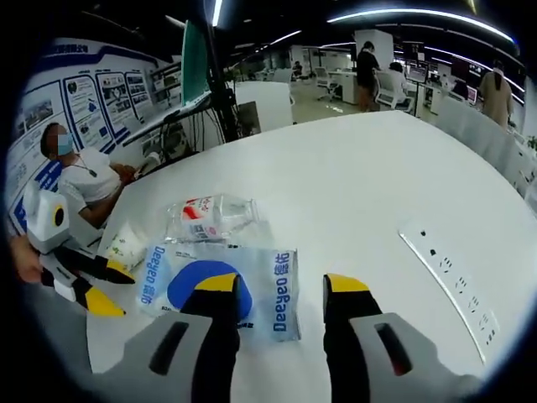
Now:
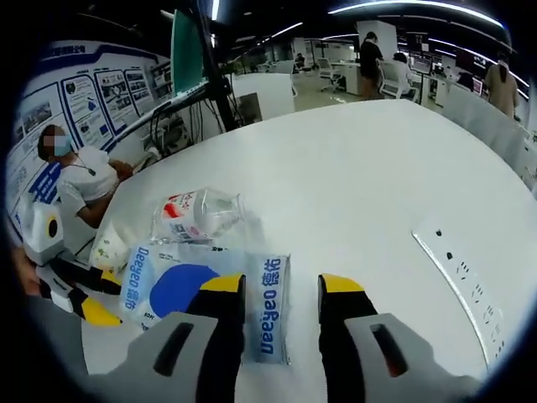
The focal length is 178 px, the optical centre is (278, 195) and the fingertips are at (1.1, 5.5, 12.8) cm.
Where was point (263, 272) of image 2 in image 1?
[275, 264]
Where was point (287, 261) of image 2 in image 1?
[294, 255]
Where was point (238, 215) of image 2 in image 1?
[251, 218]
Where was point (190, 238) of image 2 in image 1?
[206, 237]
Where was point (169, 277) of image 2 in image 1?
[185, 273]
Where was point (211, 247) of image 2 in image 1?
[227, 245]
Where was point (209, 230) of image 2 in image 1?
[224, 230]
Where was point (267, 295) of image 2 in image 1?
[279, 282]
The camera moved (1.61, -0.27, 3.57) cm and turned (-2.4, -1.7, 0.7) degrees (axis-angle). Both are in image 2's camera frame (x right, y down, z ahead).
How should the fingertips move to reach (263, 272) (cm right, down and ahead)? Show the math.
In image 1: (275, 264)
Lens distortion: small
With the camera's turn undone = (275, 264) rotated by (2.4, 1.7, -0.7) degrees = (281, 256)
Parallax in x = 281 - 263 = 18 px
Pixels from centre = 281 - 278 = 3 px
Depth = (focal length × move right - pixels from centre × move ahead) / parallax = (178 × 1.61 - 3 × 3.57) / 18 = (286.58 - 10.71) / 18 = 275.87 / 18 = 15.3 cm
Right of the camera ≈ -1.3 cm
Down from the camera ≈ 7.2 cm
Offset = (right, down, depth) - fingertips = (-1.3, 7.2, 15.3) - (1.1, 5.5, 12.8) = (-2.4, 1.7, 2.5) cm
Is that point where the fingertips would close? no
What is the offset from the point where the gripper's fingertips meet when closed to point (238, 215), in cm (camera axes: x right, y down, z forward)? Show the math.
In image 1: (251, 218)
Lens distortion: small
With the camera's turn undone = (251, 218) rotated by (2.4, 1.7, -0.7) degrees = (257, 211)
Parallax in x = 257 - 238 = 19 px
Pixels from centre = 257 - 278 = -21 px
Depth = (focal length × move right - pixels from centre × move ahead) / parallax = (178 × 1.61 - (-21) × 3.57) / 19 = (286.58 - (-74.97)) / 19 = 361.55 / 19 = 19.0 cm
Right of the camera = (x - centre x) × depth / focal length = (238 - 278) × 19.0 / 178 = -4.3 cm
Down from the camera = (y - centre y) × depth / focal length = (215 - 195) × 19.0 / 178 = 2.1 cm
Offset = (right, down, depth) - fingertips = (-4.3, 2.1, 19.0) - (1.1, 5.5, 12.8) = (-5.4, -3.4, 6.2) cm
Is that point where the fingertips would close? no
